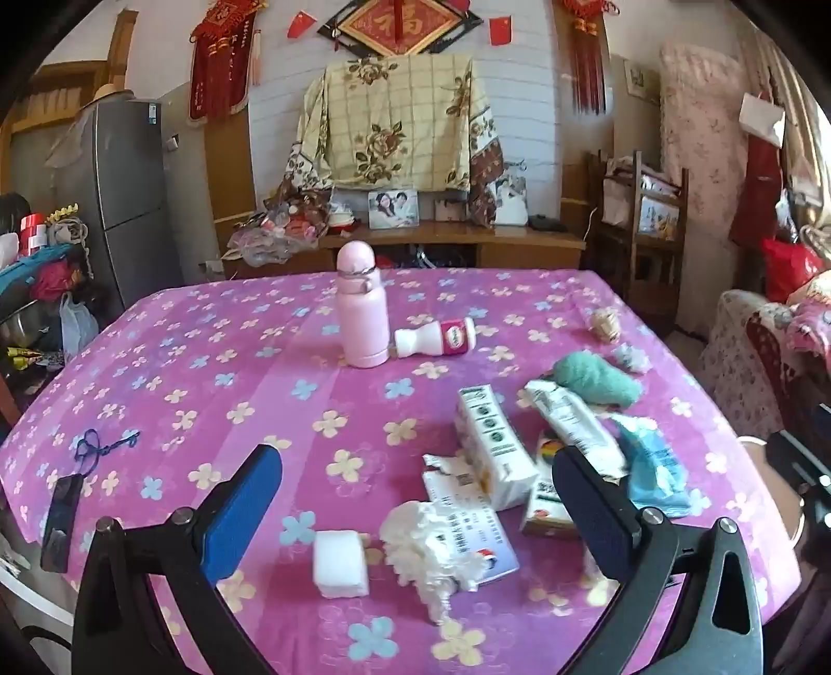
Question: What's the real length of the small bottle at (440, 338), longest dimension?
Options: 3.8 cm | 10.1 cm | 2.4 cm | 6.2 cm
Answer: 10.1 cm

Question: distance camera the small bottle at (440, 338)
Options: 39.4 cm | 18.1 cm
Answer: 39.4 cm

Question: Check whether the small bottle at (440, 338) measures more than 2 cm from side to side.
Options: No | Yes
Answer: Yes

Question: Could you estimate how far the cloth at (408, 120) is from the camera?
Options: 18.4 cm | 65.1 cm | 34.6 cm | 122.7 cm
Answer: 122.7 cm

